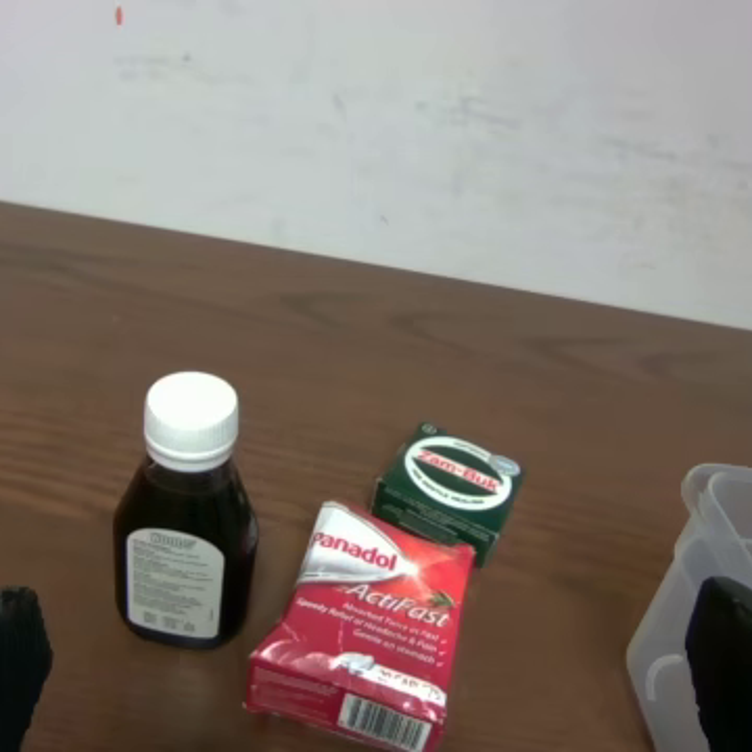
Relative to where the gripper currently aims, the red Panadol packet lies 0 inches right and 5 inches down.
From where the picture was taken, the red Panadol packet is about 9 inches away.
Right now, the box near (x=445, y=489) is 10 inches from the gripper tips.
